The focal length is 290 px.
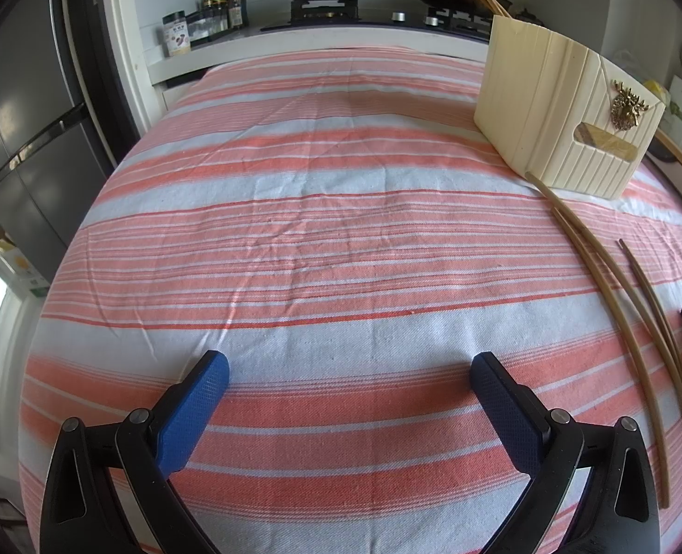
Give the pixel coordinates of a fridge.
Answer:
(22, 120)

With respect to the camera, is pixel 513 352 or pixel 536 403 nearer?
pixel 536 403

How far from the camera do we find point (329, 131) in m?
0.207

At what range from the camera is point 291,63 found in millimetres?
372

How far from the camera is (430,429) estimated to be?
3.58 inches

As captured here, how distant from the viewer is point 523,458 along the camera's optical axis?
57mm

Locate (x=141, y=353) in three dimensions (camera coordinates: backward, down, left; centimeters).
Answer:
(-10.7, 3.6, 9.4)

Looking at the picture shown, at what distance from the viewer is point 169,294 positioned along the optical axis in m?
0.125

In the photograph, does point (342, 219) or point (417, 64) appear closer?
point (342, 219)

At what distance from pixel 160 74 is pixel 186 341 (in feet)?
2.078

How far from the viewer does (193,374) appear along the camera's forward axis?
86 millimetres

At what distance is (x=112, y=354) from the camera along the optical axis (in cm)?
10.5

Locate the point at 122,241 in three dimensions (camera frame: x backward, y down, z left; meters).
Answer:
(-0.147, -0.023, 0.144)

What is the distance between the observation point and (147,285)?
12.8cm

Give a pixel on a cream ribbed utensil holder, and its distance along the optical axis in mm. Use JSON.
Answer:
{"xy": [564, 120], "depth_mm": 130}

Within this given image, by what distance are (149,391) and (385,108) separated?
0.929 ft

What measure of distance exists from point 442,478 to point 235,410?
8.1 centimetres

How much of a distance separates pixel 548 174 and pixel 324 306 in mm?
195

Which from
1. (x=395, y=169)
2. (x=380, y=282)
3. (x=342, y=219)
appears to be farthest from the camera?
(x=395, y=169)
